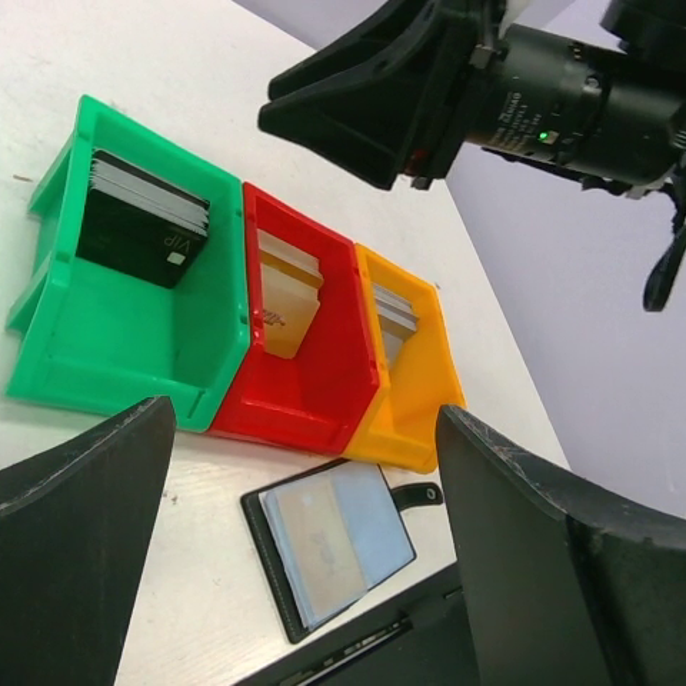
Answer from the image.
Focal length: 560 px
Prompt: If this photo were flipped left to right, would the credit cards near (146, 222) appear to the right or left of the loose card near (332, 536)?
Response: Right.

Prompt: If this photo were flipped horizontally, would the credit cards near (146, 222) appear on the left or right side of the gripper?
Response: Right.

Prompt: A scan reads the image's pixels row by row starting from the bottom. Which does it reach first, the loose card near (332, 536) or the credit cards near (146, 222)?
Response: The loose card.

